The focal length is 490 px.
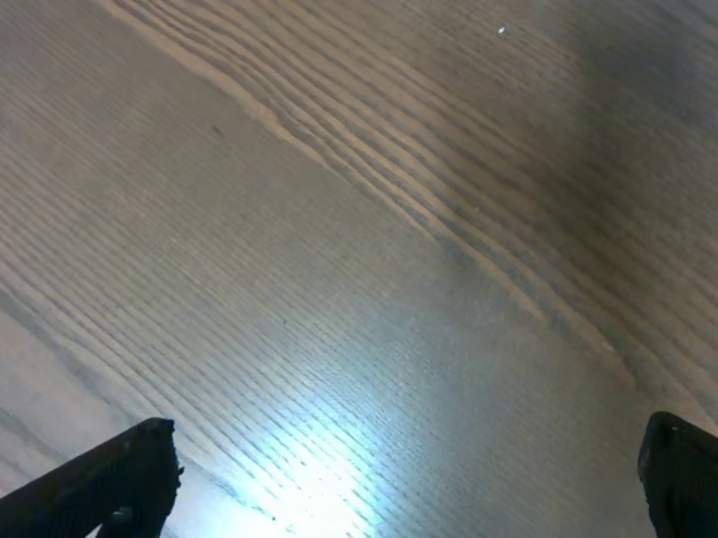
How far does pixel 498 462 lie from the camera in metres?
0.269

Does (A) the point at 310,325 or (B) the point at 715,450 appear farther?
(A) the point at 310,325

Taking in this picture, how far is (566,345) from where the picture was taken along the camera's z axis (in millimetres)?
268

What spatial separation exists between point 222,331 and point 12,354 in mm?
133

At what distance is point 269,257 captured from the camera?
29.5cm

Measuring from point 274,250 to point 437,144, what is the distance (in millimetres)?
116

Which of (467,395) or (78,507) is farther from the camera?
(467,395)

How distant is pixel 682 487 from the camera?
0.078m

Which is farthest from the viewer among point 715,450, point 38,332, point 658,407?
point 38,332

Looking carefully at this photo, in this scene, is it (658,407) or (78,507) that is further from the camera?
(658,407)

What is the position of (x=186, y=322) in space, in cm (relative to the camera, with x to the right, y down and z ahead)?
(-10.3, 3.2, 29.9)

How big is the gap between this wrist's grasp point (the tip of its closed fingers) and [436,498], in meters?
0.206

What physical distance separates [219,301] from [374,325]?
0.310 ft

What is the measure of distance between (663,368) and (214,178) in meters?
0.285

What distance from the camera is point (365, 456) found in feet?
0.917

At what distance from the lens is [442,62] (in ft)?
0.948

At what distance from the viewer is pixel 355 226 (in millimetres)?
289

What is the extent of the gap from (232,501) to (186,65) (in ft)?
0.873

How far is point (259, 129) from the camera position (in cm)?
30.1

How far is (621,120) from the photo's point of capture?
272 millimetres

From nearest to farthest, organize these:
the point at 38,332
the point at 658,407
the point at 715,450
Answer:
the point at 715,450 < the point at 658,407 < the point at 38,332

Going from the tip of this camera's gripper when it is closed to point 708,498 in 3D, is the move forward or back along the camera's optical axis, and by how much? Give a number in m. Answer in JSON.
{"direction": "back", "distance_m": 0.023}

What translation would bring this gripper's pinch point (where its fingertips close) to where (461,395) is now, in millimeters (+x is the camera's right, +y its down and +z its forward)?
(52, 38, 179)

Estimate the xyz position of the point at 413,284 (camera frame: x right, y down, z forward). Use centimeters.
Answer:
(3.2, 0.9, 28.2)

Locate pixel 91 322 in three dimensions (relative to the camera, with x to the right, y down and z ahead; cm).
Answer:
(-16.2, 3.2, 30.8)

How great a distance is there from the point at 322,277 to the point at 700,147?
0.233 meters

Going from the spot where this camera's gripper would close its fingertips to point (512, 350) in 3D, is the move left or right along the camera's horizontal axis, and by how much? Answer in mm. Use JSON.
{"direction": "right", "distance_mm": 81}
